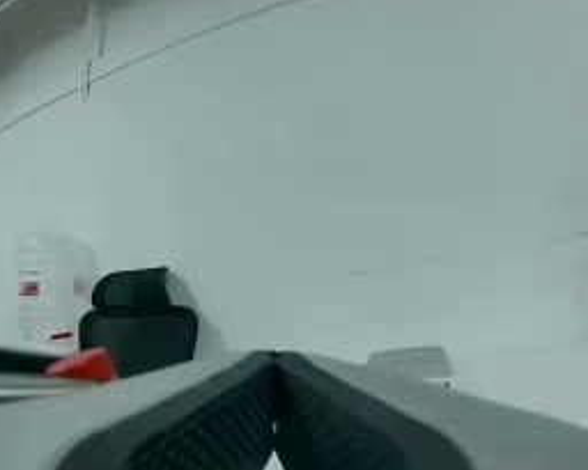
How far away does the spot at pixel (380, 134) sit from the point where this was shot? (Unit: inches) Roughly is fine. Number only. 42
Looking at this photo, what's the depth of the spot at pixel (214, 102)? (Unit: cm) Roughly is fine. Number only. 124
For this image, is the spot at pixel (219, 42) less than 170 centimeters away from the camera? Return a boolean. True
